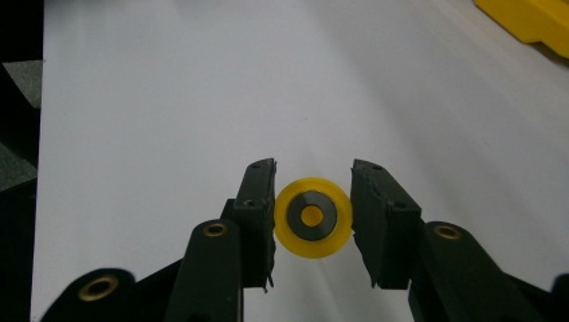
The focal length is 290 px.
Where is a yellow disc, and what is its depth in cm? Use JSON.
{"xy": [318, 248], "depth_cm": 8.5}
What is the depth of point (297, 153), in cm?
17.4
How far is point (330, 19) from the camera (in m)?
0.228
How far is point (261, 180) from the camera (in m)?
0.088
